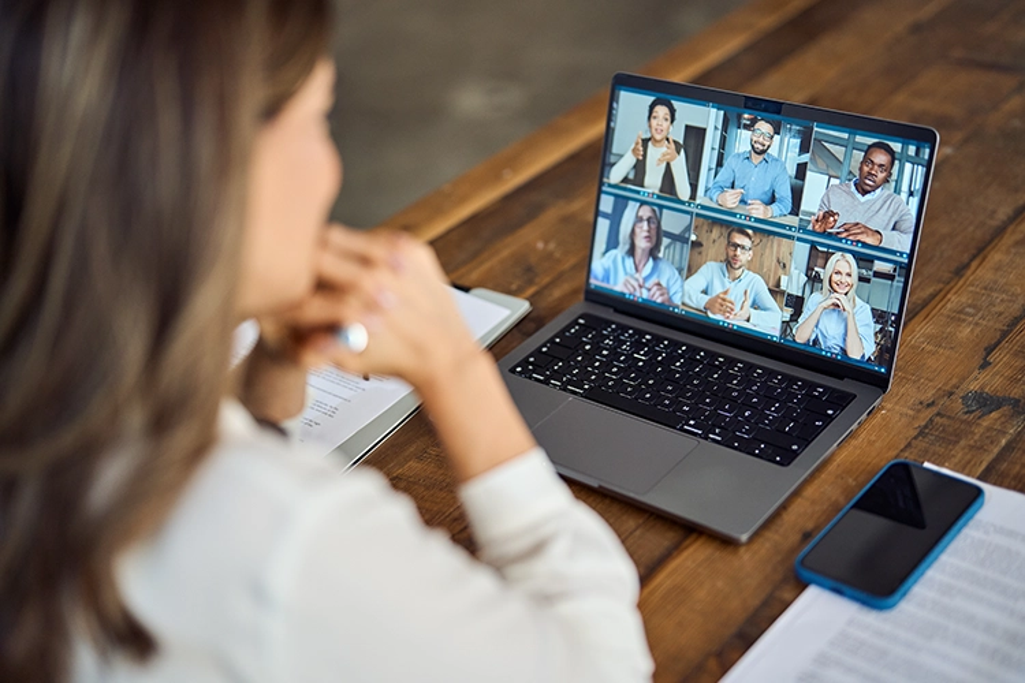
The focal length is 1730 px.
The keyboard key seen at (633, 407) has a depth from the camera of 1.411 meters.
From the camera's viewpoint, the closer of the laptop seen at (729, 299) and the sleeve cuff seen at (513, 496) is the sleeve cuff.
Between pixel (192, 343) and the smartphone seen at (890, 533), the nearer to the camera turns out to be pixel (192, 343).
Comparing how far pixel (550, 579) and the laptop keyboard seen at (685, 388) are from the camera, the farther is the laptop keyboard seen at (685, 388).
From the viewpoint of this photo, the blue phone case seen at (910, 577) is 1.218 meters away.
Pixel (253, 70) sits 0.981 meters from the camera.
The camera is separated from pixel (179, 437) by 0.998 meters.
